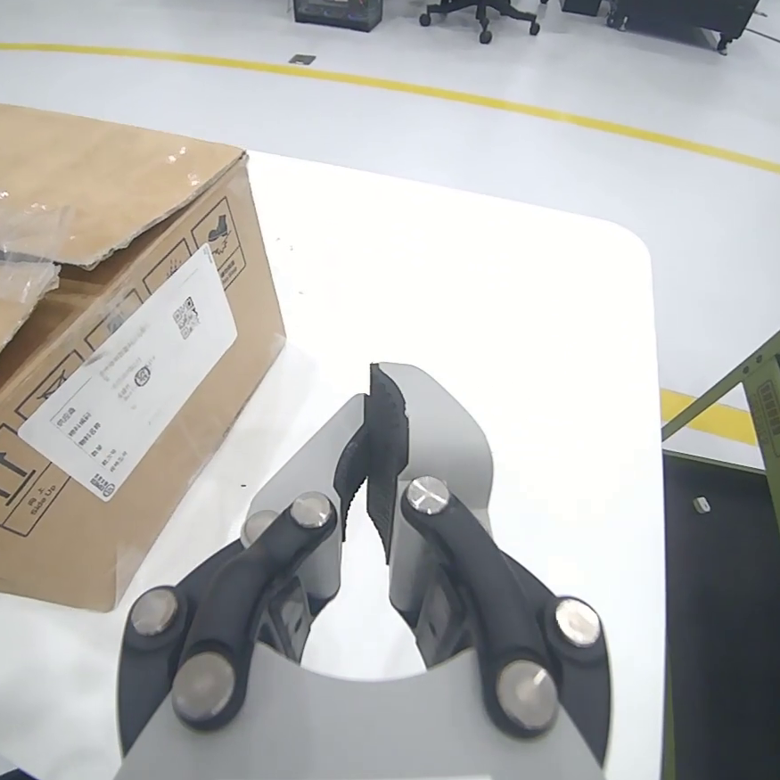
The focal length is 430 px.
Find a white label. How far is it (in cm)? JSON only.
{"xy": [103, 418], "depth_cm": 20.1}
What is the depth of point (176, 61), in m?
2.034
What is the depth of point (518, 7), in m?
2.537
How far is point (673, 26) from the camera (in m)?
2.411
